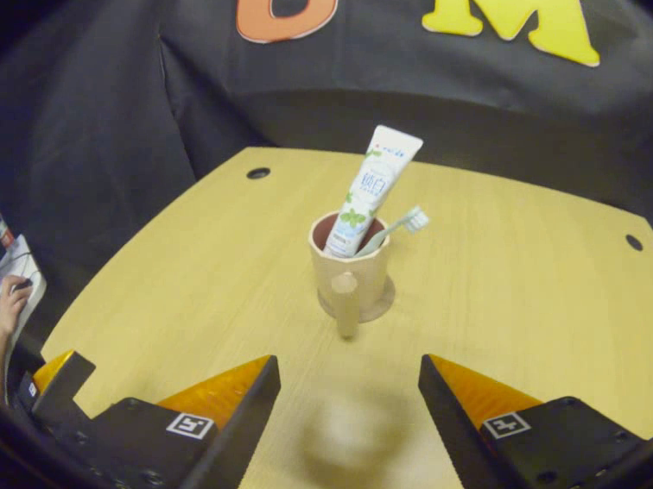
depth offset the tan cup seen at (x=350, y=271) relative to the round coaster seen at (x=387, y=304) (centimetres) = -5.9
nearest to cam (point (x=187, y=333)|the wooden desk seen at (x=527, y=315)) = wooden desk seen at (x=527, y=315)
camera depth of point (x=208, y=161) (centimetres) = 70.0
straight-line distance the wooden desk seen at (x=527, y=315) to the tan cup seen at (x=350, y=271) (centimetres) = 22.7
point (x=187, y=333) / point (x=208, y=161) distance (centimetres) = 58.2
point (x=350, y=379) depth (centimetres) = 24.1
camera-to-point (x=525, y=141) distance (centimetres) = 36.2
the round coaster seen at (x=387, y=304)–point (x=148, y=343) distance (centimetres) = 30.9
